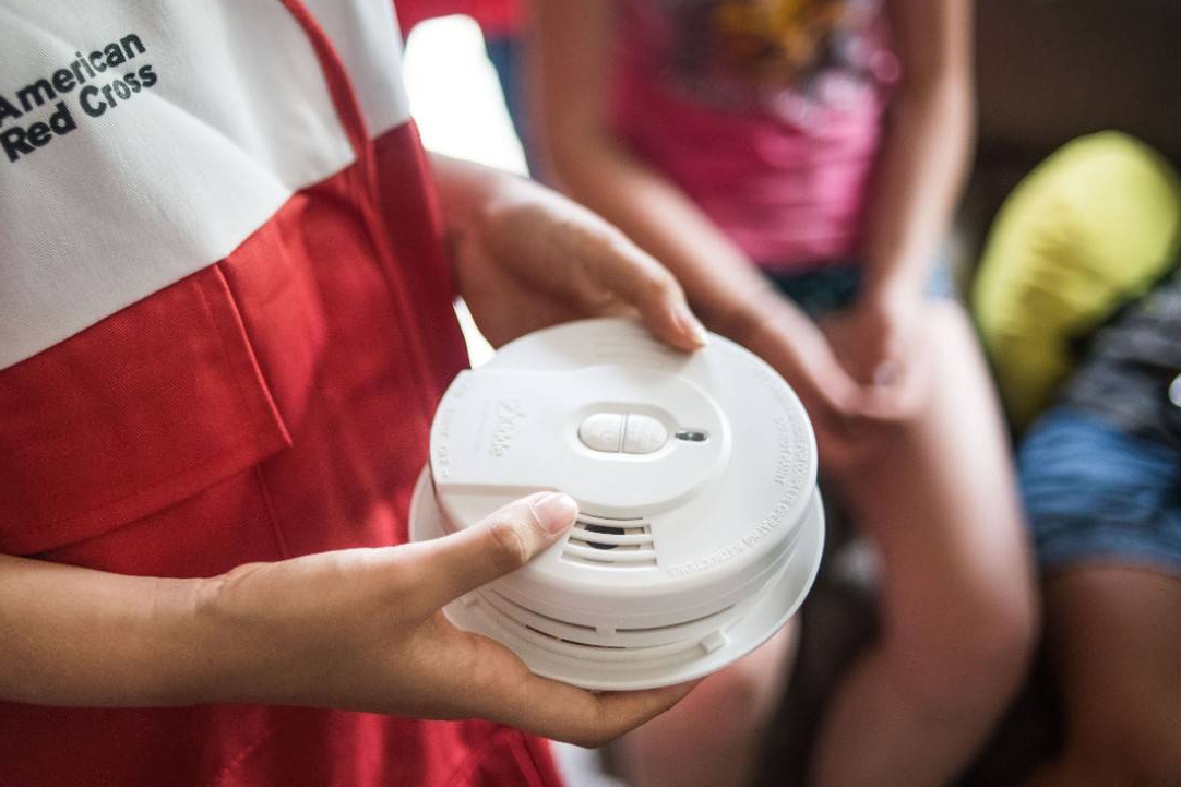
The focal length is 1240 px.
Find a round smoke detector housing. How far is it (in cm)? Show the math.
Pixel: (637, 498)
Edges: (437, 412), (811, 584)
Size in the image = sqrt((811 - 437)^2 + (584 - 412)^2) = 412 px
Real size: about 13.0 cm
Distance = focal length * real size / size in the image = 1240 * 13.0 / 412 = 39.1 cm
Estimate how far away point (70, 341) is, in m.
0.37
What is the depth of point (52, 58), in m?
0.36
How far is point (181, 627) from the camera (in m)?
0.37
